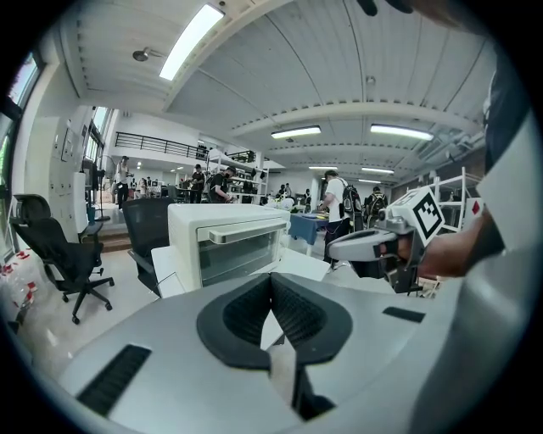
Q1. Determine whether pixel (341, 150) or pixel (329, 247) is closer to the camera. Format: JSON
A1. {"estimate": "pixel (329, 247)"}

Q2. Work out which of pixel (243, 130) and pixel (176, 257) is closer to the camera. Format: JSON
A2. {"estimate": "pixel (176, 257)"}

Q3. Check: pixel (354, 193) nearer than 9.5 feet to camera? Format: JSON
A3. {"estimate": true}

Q4. Please report the distance between the lens and pixel (260, 153). [feet] Format: JSON
A4. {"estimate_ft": 14.9}

Q5. What's the camera's distance to pixel (218, 104)? [feet] Format: JSON
A5. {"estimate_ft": 6.8}

Q6. how far away is pixel (176, 257) from pixel (341, 150)
[feet] Format: JSON
A6. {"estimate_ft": 15.1}

